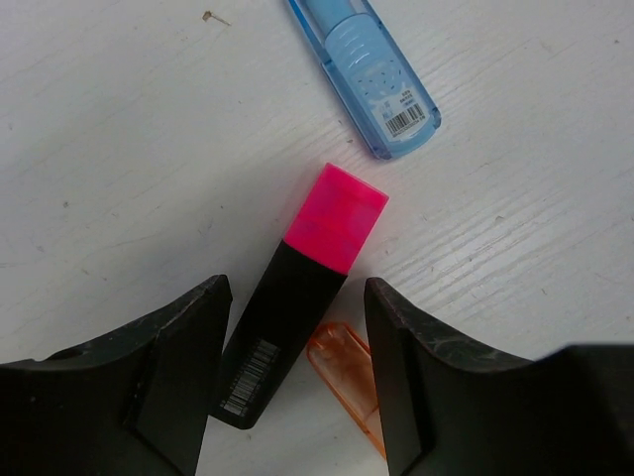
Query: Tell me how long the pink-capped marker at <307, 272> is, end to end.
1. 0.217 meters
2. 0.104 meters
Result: 2.
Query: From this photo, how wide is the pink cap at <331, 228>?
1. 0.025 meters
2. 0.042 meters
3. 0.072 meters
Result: 1.
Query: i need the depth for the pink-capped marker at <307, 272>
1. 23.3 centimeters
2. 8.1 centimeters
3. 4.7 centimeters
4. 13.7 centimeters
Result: 4.
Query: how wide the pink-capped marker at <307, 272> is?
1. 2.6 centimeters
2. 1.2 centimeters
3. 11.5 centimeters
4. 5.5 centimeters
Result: 1.
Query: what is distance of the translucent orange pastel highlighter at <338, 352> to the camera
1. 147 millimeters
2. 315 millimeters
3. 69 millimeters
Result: 1.
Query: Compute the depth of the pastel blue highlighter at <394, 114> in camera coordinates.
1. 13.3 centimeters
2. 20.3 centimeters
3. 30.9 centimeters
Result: 1.
